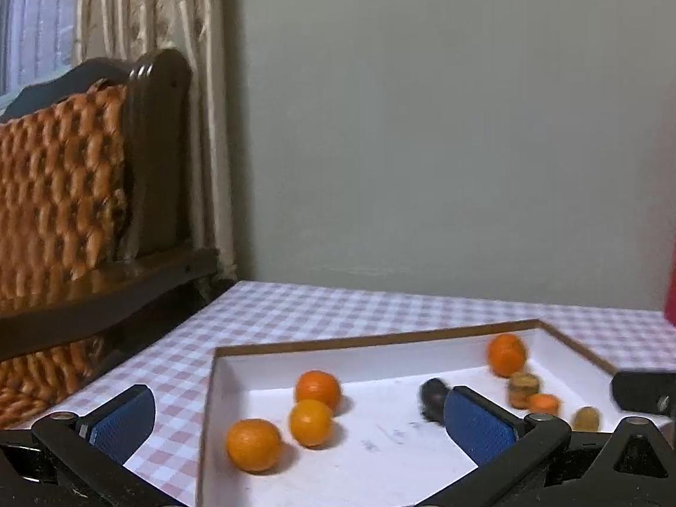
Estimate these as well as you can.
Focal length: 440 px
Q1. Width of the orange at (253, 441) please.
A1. Roughly 37 millimetres.

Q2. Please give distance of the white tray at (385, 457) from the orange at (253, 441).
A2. Roughly 96 millimetres.

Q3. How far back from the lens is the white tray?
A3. Roughly 295 millimetres.

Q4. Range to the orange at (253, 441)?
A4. Roughly 274 millimetres.

